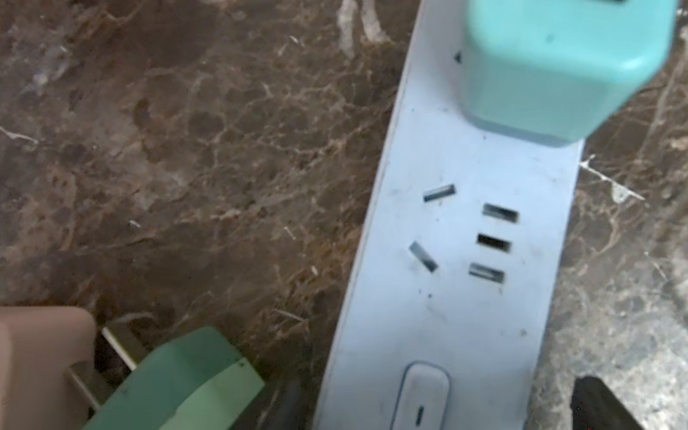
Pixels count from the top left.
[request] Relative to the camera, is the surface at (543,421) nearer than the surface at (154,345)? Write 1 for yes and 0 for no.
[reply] 1
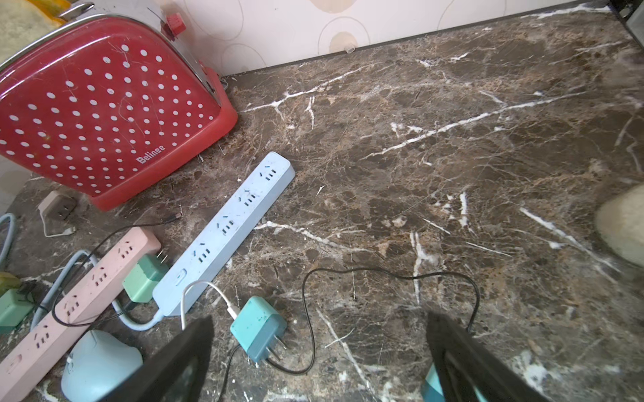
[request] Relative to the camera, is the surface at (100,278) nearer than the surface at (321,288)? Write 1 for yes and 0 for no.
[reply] 0
